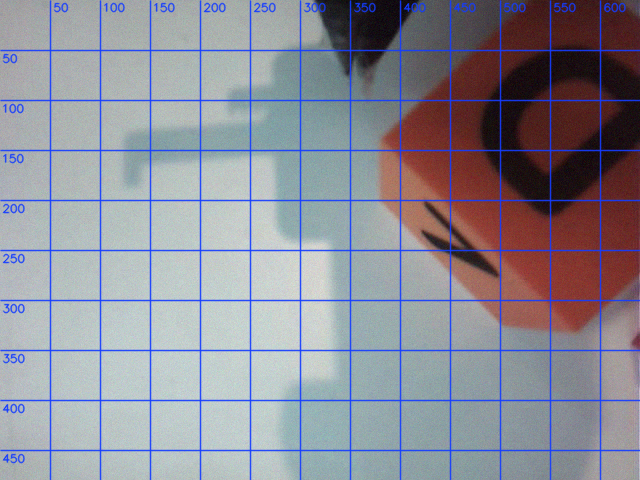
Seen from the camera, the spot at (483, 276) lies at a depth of 108 mm.
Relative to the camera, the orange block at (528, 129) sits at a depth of 88 mm.
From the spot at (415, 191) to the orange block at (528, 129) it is 25 mm.
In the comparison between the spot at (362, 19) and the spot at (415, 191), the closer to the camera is the spot at (362, 19).
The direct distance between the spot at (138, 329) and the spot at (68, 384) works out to 30 mm.
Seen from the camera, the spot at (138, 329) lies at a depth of 151 mm.
